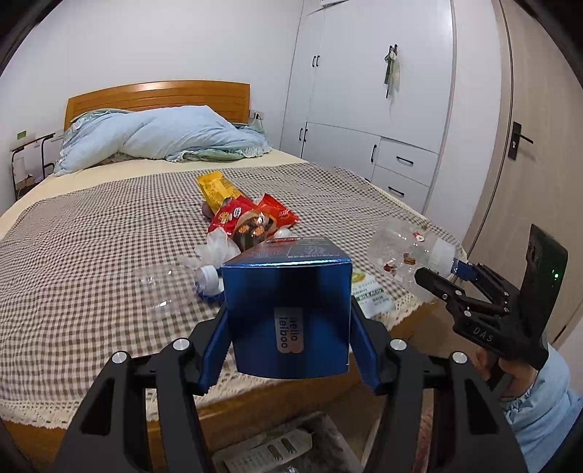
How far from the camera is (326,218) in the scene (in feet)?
1.901

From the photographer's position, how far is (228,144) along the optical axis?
1128 mm

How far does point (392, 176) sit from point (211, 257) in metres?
1.332

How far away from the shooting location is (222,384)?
0.184m

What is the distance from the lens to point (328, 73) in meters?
1.507

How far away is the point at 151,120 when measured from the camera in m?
1.019

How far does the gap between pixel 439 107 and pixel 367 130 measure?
1.895 ft

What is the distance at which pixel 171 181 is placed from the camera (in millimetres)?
702

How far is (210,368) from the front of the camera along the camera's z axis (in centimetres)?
7.4

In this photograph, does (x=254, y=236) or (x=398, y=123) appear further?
(x=398, y=123)

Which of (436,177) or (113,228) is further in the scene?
(436,177)

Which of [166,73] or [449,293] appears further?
[166,73]

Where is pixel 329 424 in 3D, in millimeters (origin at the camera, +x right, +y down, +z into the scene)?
(79, 384, 368)

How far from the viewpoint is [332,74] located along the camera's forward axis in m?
1.476

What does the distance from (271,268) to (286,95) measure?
100.13 inches

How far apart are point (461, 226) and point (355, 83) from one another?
4.129 ft

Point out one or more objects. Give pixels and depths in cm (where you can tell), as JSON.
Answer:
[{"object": "bed", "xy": [91, 226]}, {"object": "blue box", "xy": [288, 302], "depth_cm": 10.1}, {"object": "bin", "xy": [270, 446]}]

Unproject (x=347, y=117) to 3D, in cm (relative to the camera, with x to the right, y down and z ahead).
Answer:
(41.8, -99.0, 148.6)
